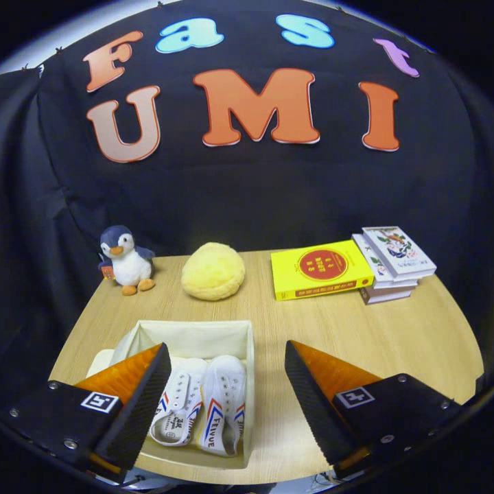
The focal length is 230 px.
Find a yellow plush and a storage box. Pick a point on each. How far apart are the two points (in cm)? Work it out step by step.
Yellow plush: pixel (213, 272), depth ≈ 52.4 cm
Storage box: pixel (197, 340), depth ≈ 34.2 cm
Offset across the image ≈ 11.7 cm
Depth offset = 52.4 - 34.2 = 18.2 cm
Total distance = √(offset across the image² + depth offset²) = √(11.7² + 18.2²) = 21.6 cm
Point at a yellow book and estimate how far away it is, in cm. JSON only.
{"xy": [319, 269], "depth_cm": 55.3}
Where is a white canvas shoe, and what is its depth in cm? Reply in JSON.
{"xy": [179, 407], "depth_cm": 28.3}
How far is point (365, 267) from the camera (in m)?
0.507
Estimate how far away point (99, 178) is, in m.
0.758
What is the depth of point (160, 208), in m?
0.805
